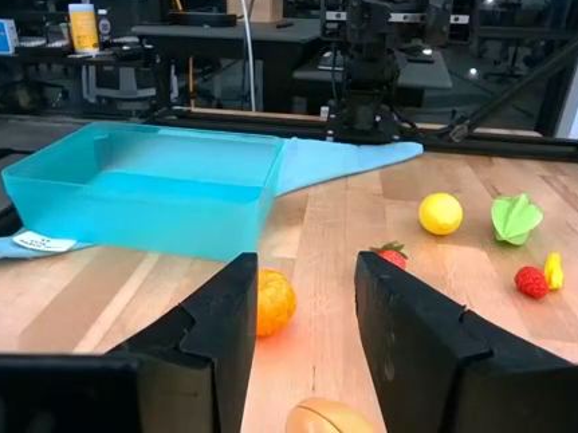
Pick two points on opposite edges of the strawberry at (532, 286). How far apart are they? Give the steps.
Actual size: about 2.7 cm
Endpoints: (523, 267), (539, 298)
Apparent size = sqrt((539 - 523)^2 + (298 - 267)^2) = 35 px
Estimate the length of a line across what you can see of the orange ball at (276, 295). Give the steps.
Actual size: about 4.2 cm
Endpoints: (275, 332), (277, 271)
Apparent size = sqrt((277 - 275)^2 + (332 - 271)^2) = 61 px
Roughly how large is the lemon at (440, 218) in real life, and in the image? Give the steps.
Actual size: about 4.3 cm
Endpoints: (440, 193), (440, 235)
Apparent size = 235 - 193 = 42 px
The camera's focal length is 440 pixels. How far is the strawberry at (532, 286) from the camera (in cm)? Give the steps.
Depth = focal length * actual size / apparent size = 440 * 2.7 / 35 = 33.9 cm
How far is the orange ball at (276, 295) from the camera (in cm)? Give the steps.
Depth = focal length * actual size / apparent size = 440 * 4.2 / 61 = 30.3 cm
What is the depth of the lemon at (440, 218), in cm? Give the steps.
Depth = focal length * actual size / apparent size = 440 * 4.3 / 42 = 45.0 cm
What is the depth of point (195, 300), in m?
0.077
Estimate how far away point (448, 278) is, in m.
0.391
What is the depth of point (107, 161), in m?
0.569
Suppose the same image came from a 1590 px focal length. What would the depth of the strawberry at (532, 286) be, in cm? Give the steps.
Depth = focal length * actual size / apparent size = 1590 * 2.7 / 35 = 122.7 cm
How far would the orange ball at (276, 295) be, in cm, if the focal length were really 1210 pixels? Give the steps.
Depth = focal length * actual size / apparent size = 1210 * 4.2 / 61 = 83.3 cm
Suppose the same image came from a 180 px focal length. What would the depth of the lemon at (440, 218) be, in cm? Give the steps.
Depth = focal length * actual size / apparent size = 180 * 4.3 / 42 = 18.4 cm
